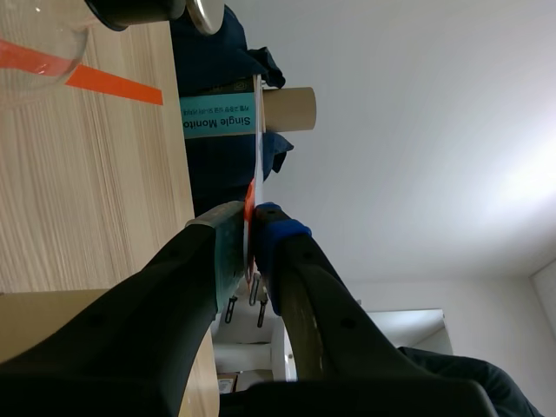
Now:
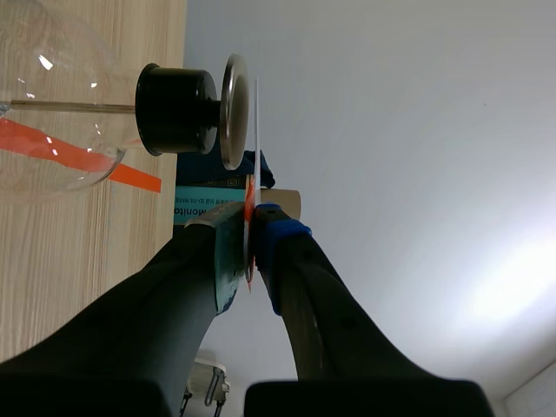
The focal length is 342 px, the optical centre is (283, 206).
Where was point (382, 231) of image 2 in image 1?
[407, 124]
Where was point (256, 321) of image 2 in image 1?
hidden
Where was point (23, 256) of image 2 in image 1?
[24, 180]
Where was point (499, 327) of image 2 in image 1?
[531, 210]
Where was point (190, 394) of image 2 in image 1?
[236, 298]
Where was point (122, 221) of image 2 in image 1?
[127, 137]
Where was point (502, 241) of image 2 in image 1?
[540, 121]
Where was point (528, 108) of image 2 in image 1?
out of view
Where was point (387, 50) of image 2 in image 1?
out of view
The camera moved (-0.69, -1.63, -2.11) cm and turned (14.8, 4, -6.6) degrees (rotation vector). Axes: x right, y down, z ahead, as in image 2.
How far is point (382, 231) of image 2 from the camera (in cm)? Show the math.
Match in image 1: (407, 124)
Lens distortion: small
With the camera's turn undone = (407, 124) rotated by (-14.8, -4, 6.6) degrees = (381, 227)
Shift in y = 227 − 231 = -4 px, too small to triangulate
Estimated depth ≈ 124.6 cm
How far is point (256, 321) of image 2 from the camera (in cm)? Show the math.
Match in image 1: hidden, so can't triangulate
Estimated depth ≈ 174.4 cm
